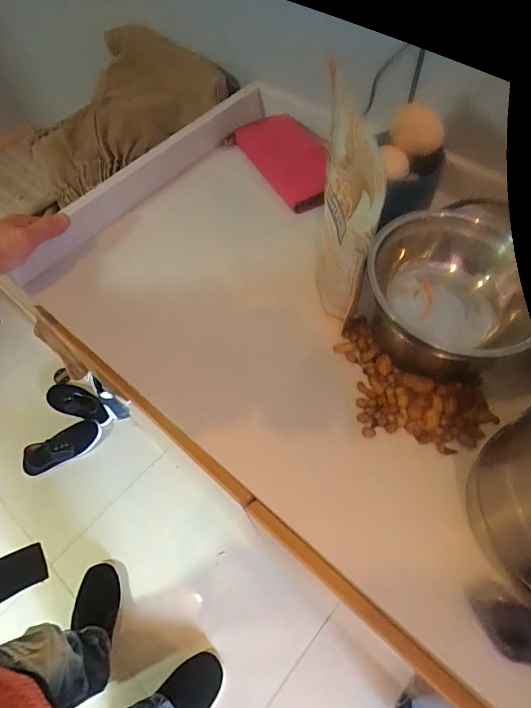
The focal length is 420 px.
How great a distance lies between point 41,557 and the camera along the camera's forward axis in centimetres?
35.6

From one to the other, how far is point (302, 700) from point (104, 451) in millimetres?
827

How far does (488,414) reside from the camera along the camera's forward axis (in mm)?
348

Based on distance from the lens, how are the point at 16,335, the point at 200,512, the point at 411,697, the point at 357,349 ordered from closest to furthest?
the point at 357,349 → the point at 411,697 → the point at 200,512 → the point at 16,335

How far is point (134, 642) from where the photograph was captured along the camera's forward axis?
38.14 inches

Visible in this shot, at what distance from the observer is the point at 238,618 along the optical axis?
1.010m

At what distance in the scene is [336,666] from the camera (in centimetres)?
93.8

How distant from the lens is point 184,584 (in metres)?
1.060

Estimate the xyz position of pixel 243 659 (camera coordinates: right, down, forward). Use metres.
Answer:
(-0.051, 0.704, 0.963)

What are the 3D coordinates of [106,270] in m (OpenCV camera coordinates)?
(-0.183, -0.097, 0.480)

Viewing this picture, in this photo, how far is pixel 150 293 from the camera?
46.9 centimetres

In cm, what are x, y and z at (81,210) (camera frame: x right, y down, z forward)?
(-21.2, -16.6, 48.2)

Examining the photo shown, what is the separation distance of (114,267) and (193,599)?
2.951 ft

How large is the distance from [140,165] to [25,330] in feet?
3.666

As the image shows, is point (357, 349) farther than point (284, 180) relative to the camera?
No

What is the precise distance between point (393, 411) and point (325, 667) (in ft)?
2.892

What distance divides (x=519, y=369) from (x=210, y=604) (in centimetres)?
97.0

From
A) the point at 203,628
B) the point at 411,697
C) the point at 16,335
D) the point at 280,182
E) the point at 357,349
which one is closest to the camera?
the point at 357,349

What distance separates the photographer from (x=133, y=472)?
1.210m

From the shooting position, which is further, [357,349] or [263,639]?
[263,639]

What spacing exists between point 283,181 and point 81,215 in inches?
13.20

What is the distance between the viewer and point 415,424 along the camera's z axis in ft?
1.139

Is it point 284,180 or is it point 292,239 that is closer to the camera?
point 292,239
